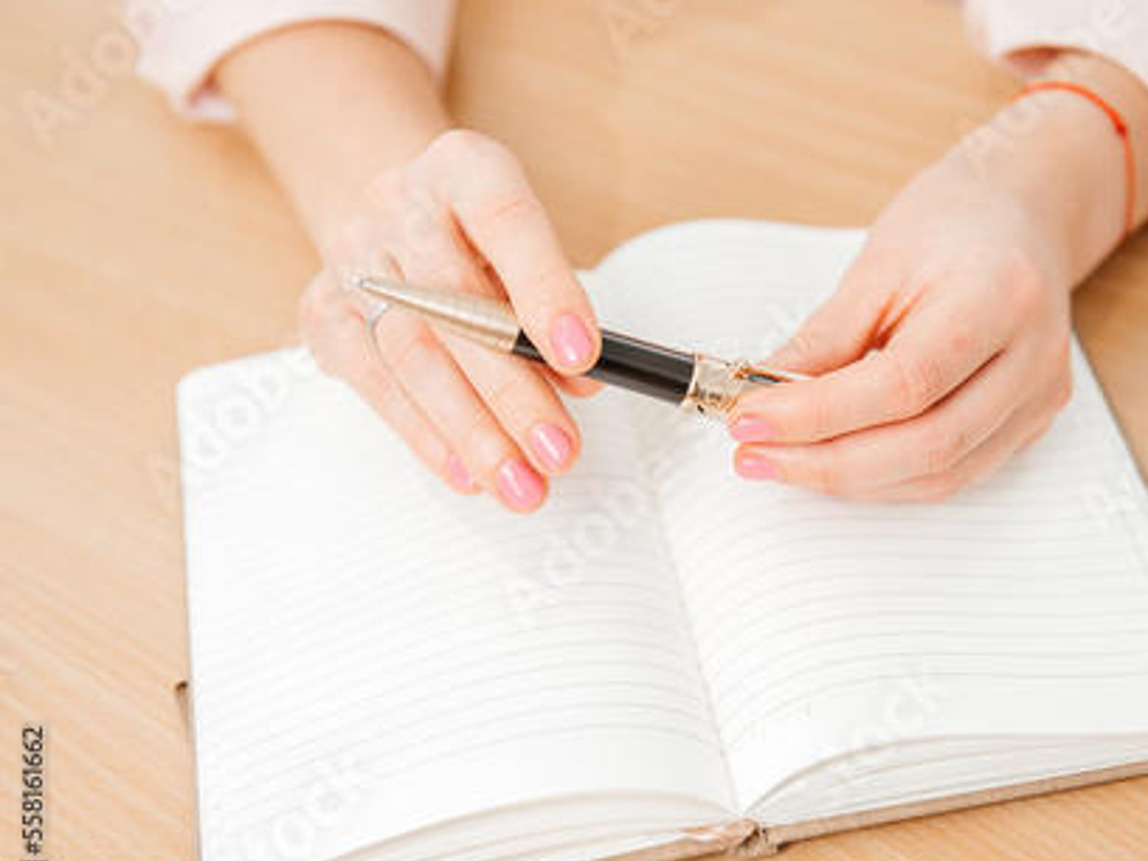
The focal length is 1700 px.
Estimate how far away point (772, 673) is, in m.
0.46
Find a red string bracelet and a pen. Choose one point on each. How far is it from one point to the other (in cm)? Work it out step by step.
Red string bracelet: pixel (1118, 130), depth ~ 56.5 cm
Pen: pixel (611, 367), depth ~ 45.8 cm
Difference in the image plane ~ 18.5 cm
Depth difference = 56.5 - 45.8 = 10.7 cm
Total distance = sqrt(difference in the image plane**2 + depth difference**2) = sqrt(18.5**2 + 10.7**2) = 21.4 cm
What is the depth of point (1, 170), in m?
0.61
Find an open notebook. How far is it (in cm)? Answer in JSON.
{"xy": [651, 628], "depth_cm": 46.9}
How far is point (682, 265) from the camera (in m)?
0.54
